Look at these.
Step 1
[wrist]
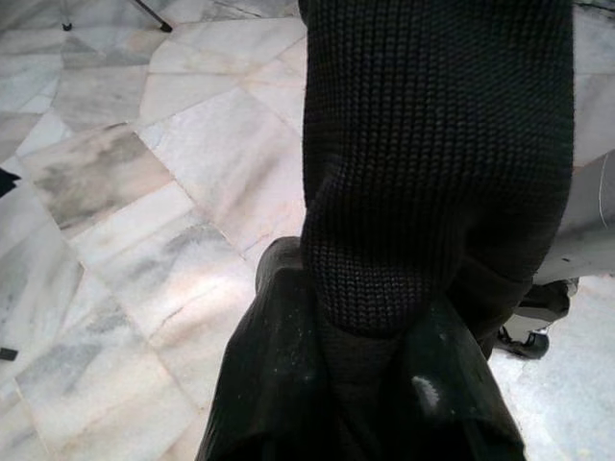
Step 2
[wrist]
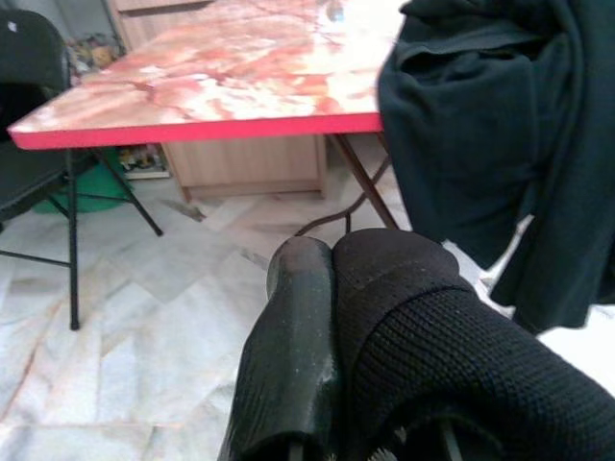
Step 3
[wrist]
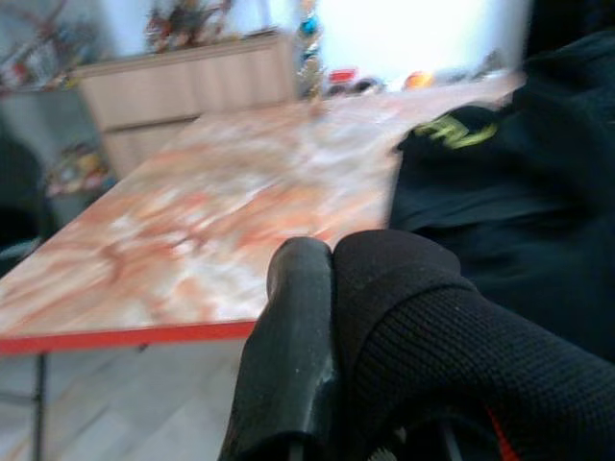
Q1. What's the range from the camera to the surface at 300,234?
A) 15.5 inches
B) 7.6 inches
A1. A

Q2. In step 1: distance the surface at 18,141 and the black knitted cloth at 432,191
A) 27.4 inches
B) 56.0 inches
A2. B

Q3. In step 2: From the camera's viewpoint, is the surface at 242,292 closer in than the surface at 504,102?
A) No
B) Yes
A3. A

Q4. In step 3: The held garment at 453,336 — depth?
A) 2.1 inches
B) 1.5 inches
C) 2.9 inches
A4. C

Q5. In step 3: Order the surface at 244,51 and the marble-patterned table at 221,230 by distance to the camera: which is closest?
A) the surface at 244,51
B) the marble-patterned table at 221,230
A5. B

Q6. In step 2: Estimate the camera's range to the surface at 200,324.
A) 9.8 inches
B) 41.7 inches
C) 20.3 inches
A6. B

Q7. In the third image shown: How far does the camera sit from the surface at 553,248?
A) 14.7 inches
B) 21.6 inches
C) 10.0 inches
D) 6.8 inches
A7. C

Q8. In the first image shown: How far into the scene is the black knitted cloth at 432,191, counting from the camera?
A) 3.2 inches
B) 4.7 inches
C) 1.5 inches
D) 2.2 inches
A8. D

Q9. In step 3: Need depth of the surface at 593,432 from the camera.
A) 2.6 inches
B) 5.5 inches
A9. A

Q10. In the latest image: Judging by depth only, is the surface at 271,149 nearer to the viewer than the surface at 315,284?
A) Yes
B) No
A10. B

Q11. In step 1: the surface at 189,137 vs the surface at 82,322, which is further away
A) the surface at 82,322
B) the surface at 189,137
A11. B

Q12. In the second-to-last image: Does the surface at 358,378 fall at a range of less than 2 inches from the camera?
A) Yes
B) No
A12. B

